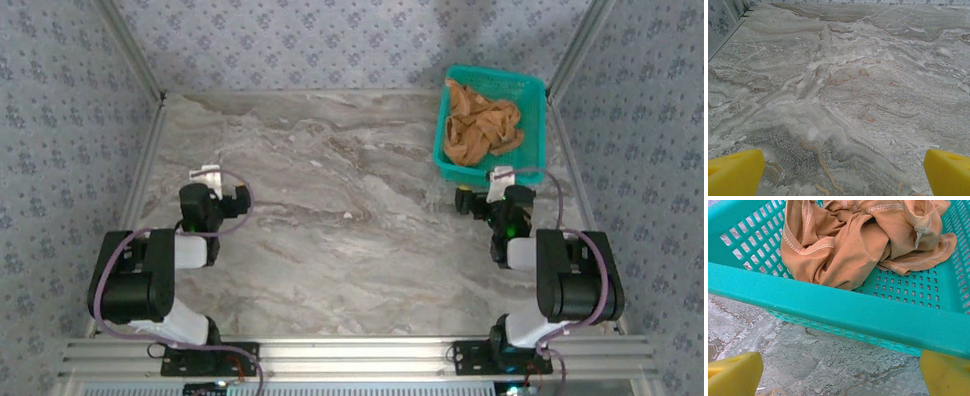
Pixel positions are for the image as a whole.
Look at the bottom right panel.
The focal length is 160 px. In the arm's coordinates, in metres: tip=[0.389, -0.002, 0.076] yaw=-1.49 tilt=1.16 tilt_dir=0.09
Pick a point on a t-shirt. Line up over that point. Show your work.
T-shirt: at (847, 241)
Where the gripper would land: (841, 358)
Offset right in the picture ≈ 0.009 m
Offset up in the picture ≈ 0.114 m
Picture right, in the arm's axes = (cos(yaw), sin(yaw)) = (cos(-1.49), sin(-1.49)) = (0.081, -0.997)
Picture up, in the arm's axes = (-sin(yaw), cos(yaw)) = (0.997, 0.081)
Move = offset right × picture right + offset up × picture up = 0.009 × (0.081, -0.997) + 0.114 × (0.997, 0.081) = (0.114, 0.000) m
New position = tip + move = (0.389, -0.002) + (0.114, 0.000) = (0.503, -0.002) m
Length of the move = √(0.114² + 0.000²) = 0.114 m
Lined up before the move (within 0.02 m)? 0.114 ≥ 0.02, so no
